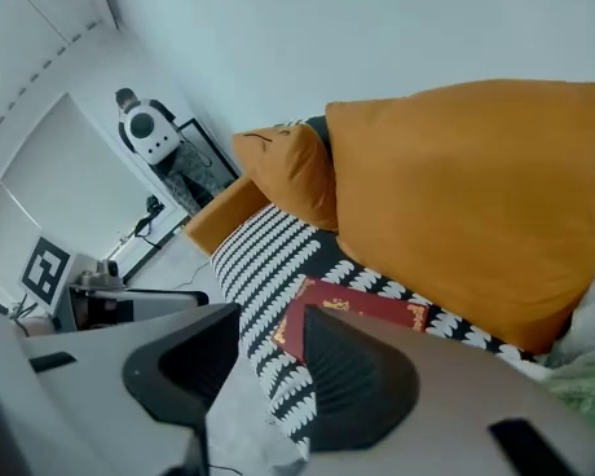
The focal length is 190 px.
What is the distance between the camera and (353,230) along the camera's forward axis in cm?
44.5

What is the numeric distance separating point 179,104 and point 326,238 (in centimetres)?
252.6

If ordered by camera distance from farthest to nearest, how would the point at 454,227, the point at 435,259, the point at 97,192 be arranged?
1. the point at 97,192
2. the point at 435,259
3. the point at 454,227

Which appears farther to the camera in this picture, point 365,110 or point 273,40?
point 273,40

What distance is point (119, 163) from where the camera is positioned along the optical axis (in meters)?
1.841

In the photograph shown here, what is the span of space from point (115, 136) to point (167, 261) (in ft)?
5.704

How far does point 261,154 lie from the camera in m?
0.593

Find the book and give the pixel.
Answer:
(358, 308)

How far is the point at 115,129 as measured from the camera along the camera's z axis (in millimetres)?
1568

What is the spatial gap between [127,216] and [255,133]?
2722mm

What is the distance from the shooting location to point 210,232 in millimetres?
896

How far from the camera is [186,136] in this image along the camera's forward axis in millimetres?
1857

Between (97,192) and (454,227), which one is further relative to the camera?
(97,192)

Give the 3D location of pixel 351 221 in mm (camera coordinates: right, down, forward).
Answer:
(122, -35, 437)

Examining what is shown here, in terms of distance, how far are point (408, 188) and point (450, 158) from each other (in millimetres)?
79

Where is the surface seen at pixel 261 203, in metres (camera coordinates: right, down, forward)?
(-0.180, -0.173, 0.964)

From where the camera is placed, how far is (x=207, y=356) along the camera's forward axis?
0.238ft

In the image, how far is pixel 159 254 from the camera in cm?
230.5
